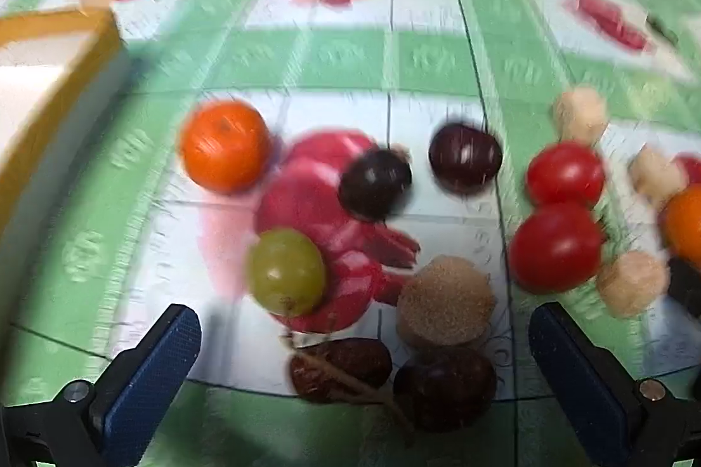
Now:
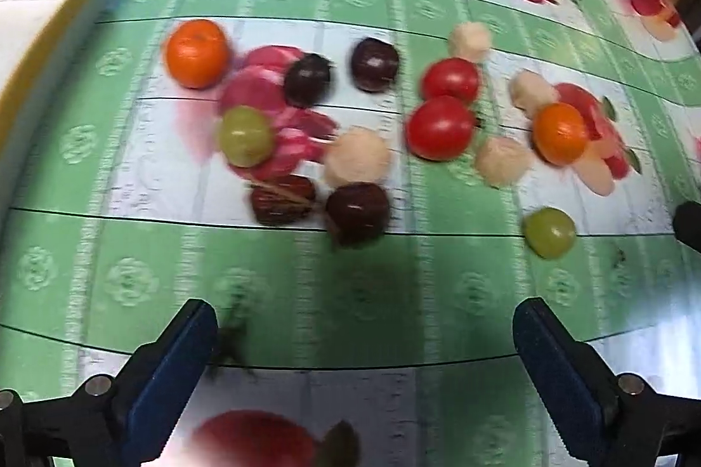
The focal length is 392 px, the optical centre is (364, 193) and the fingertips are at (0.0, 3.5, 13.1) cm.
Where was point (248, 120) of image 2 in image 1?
[289, 254]
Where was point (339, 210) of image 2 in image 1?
[420, 390]
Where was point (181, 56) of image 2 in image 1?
[202, 153]
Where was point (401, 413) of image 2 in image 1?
out of view
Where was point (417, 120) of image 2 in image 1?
[529, 239]
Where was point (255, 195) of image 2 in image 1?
[297, 365]
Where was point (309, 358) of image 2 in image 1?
out of view
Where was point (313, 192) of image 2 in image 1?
[381, 362]
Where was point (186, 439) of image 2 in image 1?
out of view
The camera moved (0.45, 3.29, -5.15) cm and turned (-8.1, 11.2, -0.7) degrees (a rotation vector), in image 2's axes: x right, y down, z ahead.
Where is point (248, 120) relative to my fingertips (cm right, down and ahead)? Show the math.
In image 1: (289, 254)
Lens distortion: small
Without the rotation = (289, 254) rotated by (8.1, -11.2, 0.7) degrees = (206, 198)
Disparity in y = 198 - 120 = 78 px
Pixels from centre = 198 - 193 = 5 px
Depth = (focal length * move down - pixels from centre * move ahead) / disparity = (392 * 3.29 - 5 * (-5.15)) / 78 = (1289.68 - (-25.75)) / 78 = 1315.43 / 78 = 16.9 cm
Right of the camera ~ -5.2 cm
Down from the camera ~ -3.3 cm
From the fingertips = (right, down, depth) - fingertips = (-5.2, -3.3, 16.9) - (0.0, 3.5, 13.1) = (-5.2, -6.8, 3.8) cm
Between the fingers? no
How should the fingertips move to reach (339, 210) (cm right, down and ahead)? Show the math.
In image 1: (420, 390)
Lens distortion: too large to triangulate
Estimated depth ~ 14.9 cm
Right of the camera = (x - centre x) * depth / focal length = (339 - 364) * 14.9 / 392 = -1.0 cm
Down from the camera = (y - centre y) * depth / focal length = (210 - 193) * 14.9 / 392 = 0.6 cm
From the fingertips = (right, down, depth) - fingertips = (-1.0, 0.6, 14.9) - (0.0, 3.5, 13.1) = (-1.0, -2.9, 1.8) cm
Between the fingers? no
